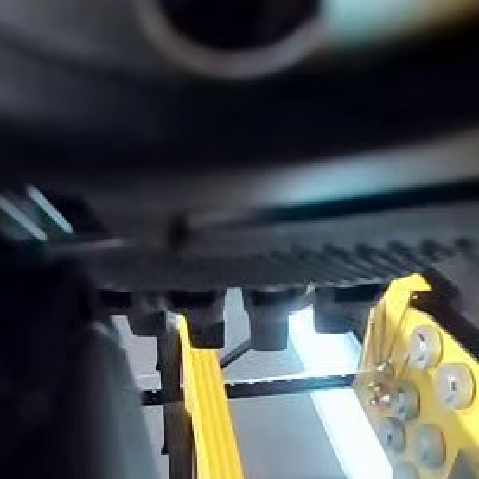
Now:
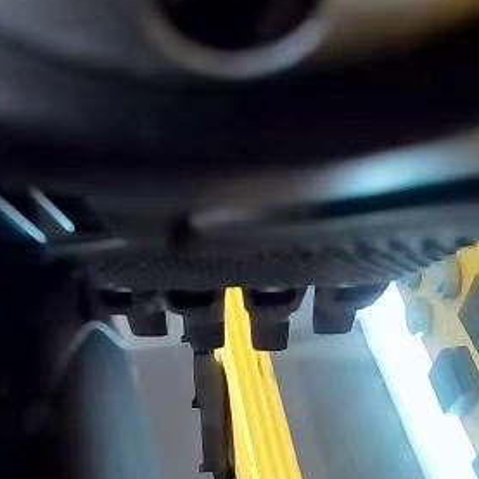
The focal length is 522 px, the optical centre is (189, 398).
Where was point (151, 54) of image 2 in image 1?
on the gripper
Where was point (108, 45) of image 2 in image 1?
on the gripper
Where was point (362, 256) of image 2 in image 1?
on the gripper
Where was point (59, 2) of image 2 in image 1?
on the gripper
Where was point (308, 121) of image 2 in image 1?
on the gripper
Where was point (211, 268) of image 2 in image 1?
on the gripper
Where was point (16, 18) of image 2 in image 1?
on the gripper
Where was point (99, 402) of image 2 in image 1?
on the gripper
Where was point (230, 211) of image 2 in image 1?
on the gripper
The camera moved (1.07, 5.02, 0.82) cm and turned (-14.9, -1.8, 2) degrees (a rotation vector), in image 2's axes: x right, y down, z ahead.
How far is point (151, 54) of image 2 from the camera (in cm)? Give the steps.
Match in image 1: it moves with the camera, so can't triangulate
Depth ≈ 4.4 cm
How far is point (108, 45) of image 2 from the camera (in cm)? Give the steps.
Match in image 1: it moves with the camera, so can't triangulate
Depth ≈ 4.3 cm
